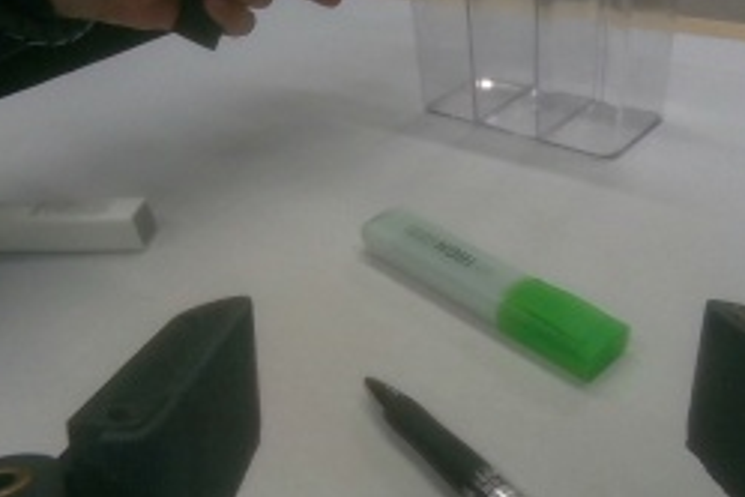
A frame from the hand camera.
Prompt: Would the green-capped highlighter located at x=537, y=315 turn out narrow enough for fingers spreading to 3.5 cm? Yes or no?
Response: Yes

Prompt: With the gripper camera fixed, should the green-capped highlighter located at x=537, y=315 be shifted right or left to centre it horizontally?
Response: Left

